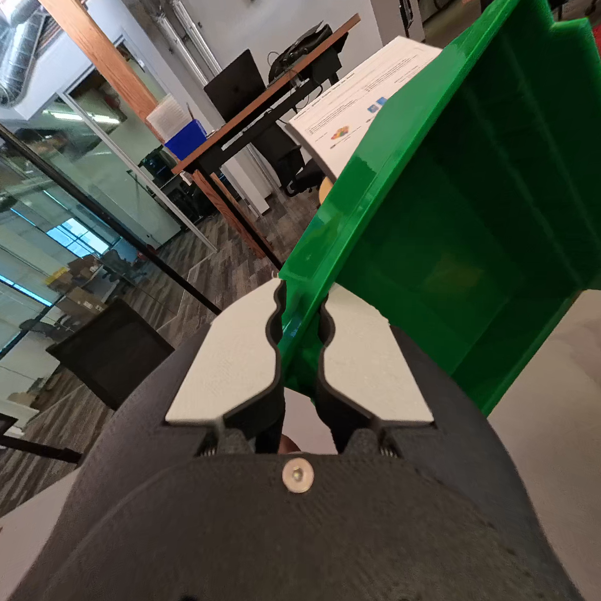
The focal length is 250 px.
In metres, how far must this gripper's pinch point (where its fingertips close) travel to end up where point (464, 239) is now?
0.175

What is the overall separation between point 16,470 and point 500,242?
474.7 centimetres

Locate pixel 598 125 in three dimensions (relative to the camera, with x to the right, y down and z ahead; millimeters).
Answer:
(162, -96, 138)

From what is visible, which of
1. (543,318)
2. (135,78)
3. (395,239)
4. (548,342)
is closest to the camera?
(395,239)

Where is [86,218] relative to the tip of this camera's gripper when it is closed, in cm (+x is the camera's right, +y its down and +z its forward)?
(-382.1, -146.5, 436.6)

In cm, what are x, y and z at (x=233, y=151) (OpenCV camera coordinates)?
(-38.3, -84.9, 143.2)

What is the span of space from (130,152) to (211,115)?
1253 millimetres

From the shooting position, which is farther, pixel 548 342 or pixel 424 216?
pixel 548 342

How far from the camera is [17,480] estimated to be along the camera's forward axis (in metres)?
2.693

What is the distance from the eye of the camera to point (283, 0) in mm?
3204

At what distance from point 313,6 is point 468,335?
492.5cm

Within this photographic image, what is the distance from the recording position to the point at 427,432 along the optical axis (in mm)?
60

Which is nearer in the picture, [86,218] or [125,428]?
[125,428]

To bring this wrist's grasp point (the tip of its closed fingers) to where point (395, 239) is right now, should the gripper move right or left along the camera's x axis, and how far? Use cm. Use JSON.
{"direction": "right", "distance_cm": 7.9}

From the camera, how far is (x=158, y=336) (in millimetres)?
1027

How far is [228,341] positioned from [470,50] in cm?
15.1

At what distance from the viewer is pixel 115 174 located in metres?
4.051

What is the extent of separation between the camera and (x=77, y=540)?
4.4 cm

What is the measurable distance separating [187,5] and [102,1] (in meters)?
1.001

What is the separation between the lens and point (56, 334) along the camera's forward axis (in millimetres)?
4632

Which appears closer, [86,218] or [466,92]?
[466,92]

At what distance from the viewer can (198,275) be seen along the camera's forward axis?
3859 mm

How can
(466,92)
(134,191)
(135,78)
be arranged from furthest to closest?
1. (134,191)
2. (135,78)
3. (466,92)

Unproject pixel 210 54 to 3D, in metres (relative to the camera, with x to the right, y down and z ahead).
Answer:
(-1.136, -3.111, 3.194)

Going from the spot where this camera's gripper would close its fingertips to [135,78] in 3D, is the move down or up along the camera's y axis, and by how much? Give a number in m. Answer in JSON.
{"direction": "up", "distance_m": 1.678}

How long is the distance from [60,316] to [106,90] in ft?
12.914

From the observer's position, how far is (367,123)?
468 mm
